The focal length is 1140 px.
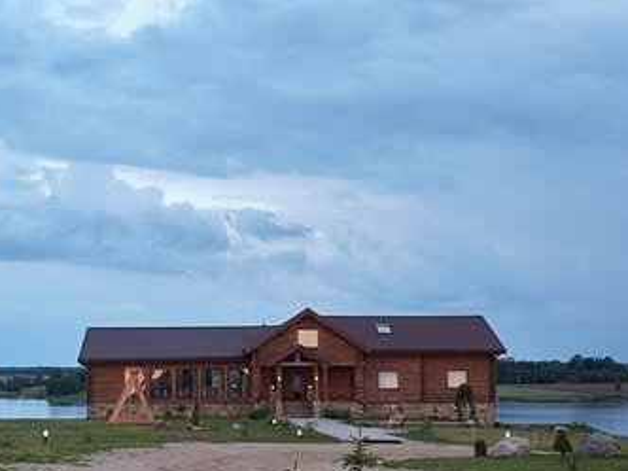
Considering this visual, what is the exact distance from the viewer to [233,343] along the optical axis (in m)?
61.8

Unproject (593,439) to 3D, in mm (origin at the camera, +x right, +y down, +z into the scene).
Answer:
(8154, 6004, 33911)

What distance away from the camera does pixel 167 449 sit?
34119mm

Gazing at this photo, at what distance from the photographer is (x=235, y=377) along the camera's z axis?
6044cm

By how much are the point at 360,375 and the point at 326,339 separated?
263 centimetres

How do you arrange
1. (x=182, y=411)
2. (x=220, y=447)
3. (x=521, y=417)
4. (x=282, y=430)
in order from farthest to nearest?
(x=521, y=417), (x=182, y=411), (x=282, y=430), (x=220, y=447)

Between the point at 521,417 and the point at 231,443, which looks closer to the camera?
the point at 231,443

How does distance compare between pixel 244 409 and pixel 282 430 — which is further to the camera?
pixel 244 409

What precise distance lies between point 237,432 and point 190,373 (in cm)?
1635

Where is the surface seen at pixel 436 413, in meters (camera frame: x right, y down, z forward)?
(6.36, 9.33, 60.12)

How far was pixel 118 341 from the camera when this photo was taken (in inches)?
2423

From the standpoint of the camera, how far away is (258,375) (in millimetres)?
59770

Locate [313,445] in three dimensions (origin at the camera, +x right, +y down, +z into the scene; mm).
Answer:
(-37, 6964, 37750)

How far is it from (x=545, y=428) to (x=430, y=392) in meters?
11.7

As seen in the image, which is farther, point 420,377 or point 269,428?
point 420,377

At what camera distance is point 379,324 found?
6479 centimetres

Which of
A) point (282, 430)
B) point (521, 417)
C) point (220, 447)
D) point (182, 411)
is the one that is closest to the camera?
point (220, 447)

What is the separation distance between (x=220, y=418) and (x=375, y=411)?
9.04 meters

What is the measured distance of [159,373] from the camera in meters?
58.2

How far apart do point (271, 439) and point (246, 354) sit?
18.9 m

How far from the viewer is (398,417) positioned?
2099 inches

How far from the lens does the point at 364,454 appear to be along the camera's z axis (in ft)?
45.3

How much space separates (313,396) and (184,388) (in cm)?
681
